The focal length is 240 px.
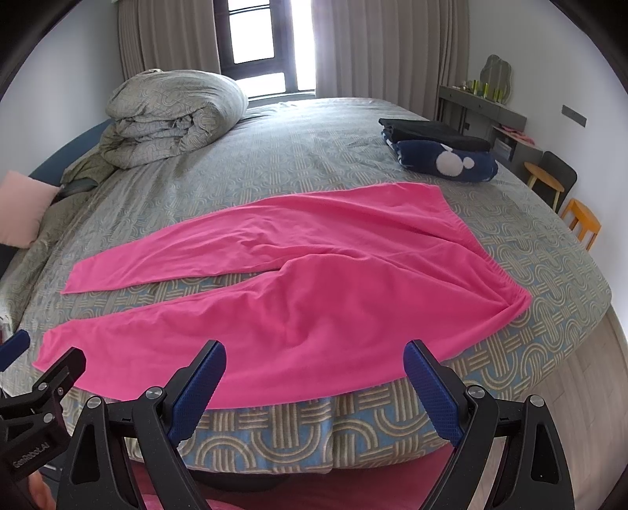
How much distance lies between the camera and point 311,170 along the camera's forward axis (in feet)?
1.781

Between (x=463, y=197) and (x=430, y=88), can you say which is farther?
(x=430, y=88)

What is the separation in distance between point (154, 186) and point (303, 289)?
0.647 meters

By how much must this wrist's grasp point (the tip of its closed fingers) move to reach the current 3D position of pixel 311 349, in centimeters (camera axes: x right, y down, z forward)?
(-0.3, 4.1, 11.1)

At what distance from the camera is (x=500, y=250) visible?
1.081ft

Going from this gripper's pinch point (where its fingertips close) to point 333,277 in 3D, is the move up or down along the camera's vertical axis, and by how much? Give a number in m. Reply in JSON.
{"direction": "up", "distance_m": 0.033}

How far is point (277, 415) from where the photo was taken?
201 millimetres

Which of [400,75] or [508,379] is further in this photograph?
[400,75]

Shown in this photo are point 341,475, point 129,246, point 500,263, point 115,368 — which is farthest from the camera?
point 129,246

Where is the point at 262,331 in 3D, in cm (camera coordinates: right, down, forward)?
(-5.6, 6.4, 25.7)

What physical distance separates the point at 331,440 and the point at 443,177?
575 millimetres

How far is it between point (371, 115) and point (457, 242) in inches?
35.50

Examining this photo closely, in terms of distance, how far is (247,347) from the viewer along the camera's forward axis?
249 mm

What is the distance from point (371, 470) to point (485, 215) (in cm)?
48.7

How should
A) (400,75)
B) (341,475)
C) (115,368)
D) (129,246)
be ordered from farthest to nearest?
1. (400,75)
2. (129,246)
3. (115,368)
4. (341,475)

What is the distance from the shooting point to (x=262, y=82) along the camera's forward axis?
1.804m

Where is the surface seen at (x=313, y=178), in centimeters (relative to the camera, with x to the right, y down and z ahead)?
(0.1, -21.3, 51.3)

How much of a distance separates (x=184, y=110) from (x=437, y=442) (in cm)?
110.4

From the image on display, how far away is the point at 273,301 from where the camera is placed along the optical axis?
0.884 ft

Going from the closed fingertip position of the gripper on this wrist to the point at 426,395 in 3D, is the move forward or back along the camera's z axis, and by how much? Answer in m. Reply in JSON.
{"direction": "back", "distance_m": 0.042}

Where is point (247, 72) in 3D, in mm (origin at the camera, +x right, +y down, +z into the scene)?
(-641, -1953, 1678)

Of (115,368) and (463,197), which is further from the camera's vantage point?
(463,197)

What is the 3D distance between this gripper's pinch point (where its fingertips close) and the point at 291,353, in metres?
0.122

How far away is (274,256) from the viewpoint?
1.106 feet

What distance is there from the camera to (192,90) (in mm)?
648

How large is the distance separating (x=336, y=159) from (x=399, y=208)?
276 mm

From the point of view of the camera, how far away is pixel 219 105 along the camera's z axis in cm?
71.6
